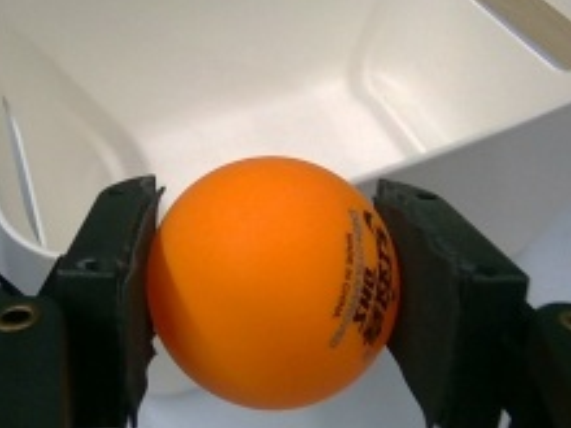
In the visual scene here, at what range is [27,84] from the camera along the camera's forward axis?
266 mm

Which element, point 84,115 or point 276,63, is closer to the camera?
point 84,115

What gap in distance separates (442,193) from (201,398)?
156 millimetres

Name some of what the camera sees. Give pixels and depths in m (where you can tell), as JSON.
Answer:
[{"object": "orange ball", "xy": [271, 284]}, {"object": "tub", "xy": [180, 35], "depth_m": 0.316}]

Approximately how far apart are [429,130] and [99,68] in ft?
0.685

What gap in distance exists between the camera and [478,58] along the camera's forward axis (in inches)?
12.86

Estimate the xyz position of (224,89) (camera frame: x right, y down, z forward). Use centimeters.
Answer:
(-4.0, -8.1, 36.1)

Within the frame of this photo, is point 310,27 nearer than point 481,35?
No

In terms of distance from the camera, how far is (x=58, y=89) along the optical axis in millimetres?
295

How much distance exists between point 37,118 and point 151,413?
158mm

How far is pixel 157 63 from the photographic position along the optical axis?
0.322m

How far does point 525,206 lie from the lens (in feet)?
0.851

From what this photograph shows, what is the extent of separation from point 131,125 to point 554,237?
256 mm

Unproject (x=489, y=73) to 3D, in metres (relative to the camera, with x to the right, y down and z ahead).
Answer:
(0.111, -0.078, 0.325)

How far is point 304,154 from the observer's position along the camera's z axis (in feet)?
1.193

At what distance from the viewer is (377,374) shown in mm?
290

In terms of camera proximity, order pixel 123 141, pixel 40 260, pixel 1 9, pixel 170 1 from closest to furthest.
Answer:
1. pixel 40 260
2. pixel 1 9
3. pixel 170 1
4. pixel 123 141

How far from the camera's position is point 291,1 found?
0.335 m
